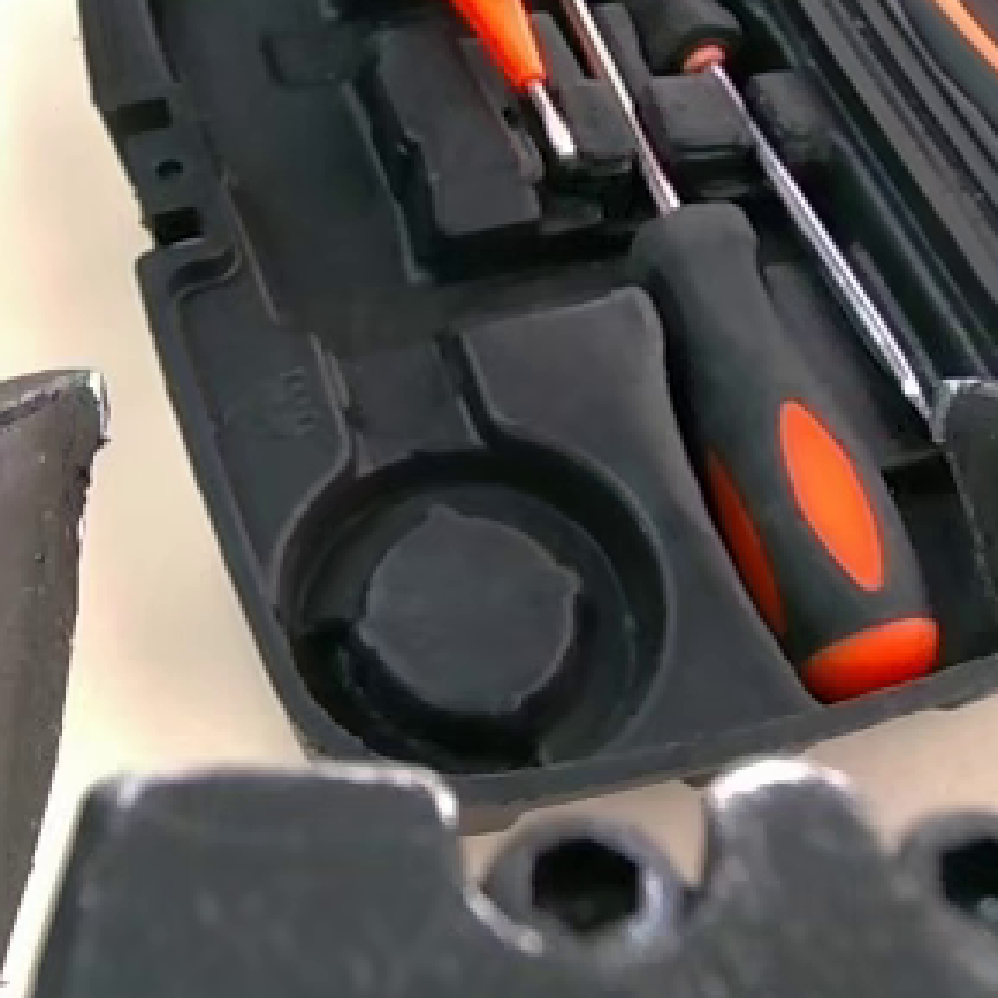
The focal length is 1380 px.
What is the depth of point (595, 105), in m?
0.259
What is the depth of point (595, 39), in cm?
27.3
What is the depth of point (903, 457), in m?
0.230
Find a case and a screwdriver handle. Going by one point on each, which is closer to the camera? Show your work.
Case: pixel (405, 340), depth ≈ 24.6 cm
Screwdriver handle: pixel (806, 512), depth ≈ 21.1 cm
Compare the depths: 21.1 < 24.6
Closer to the camera: screwdriver handle
